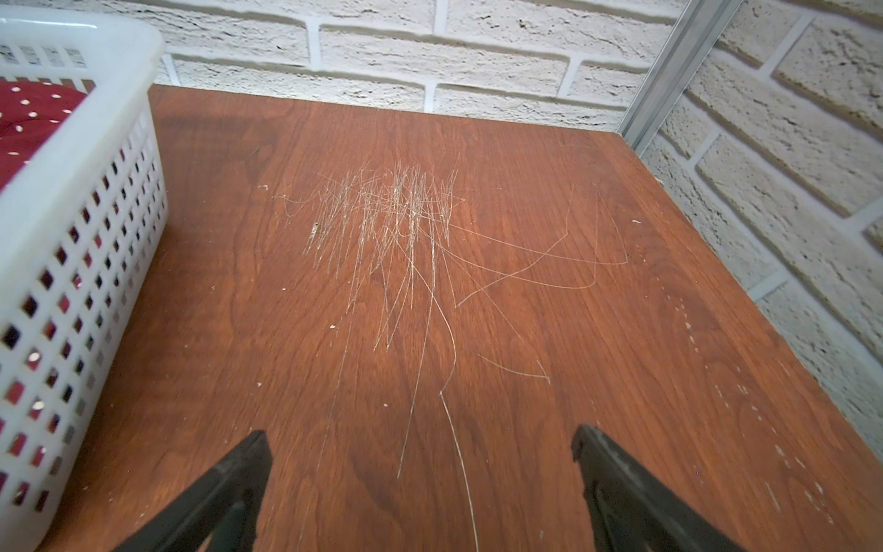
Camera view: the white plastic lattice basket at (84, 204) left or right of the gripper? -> left
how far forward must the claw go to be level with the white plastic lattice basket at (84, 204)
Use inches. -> 2.3
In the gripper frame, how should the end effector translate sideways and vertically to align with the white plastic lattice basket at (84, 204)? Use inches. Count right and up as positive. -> (-5.5, 2.2)
